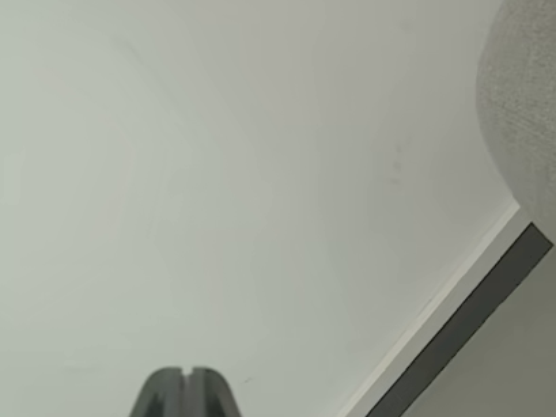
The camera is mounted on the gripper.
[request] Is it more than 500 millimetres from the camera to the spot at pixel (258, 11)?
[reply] yes
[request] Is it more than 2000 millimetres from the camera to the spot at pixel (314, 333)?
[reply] no
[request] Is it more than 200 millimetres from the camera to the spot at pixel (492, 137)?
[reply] yes
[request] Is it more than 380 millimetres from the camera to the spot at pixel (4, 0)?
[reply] yes
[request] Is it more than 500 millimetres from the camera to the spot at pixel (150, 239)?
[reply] yes
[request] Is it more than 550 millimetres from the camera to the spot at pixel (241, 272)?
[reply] yes
